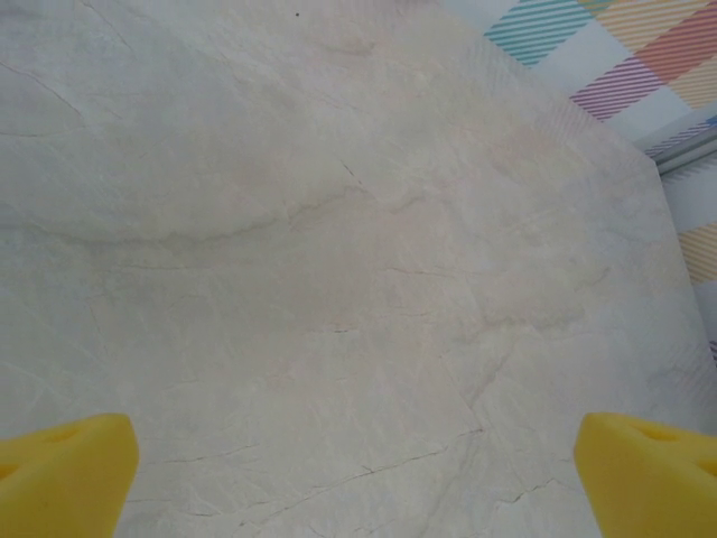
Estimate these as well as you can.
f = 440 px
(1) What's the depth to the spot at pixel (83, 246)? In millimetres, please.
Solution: Roughly 197 mm.
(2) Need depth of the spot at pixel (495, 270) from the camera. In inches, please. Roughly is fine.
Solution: Roughly 14 in.
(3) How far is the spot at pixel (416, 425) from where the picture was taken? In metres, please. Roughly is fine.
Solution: Roughly 0.27 m.
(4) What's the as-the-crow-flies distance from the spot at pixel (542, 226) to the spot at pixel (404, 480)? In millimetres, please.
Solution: Roughly 292 mm.
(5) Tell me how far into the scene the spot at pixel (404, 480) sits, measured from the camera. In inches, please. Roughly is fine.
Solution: Roughly 10 in.
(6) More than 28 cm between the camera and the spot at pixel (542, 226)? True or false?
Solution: True.
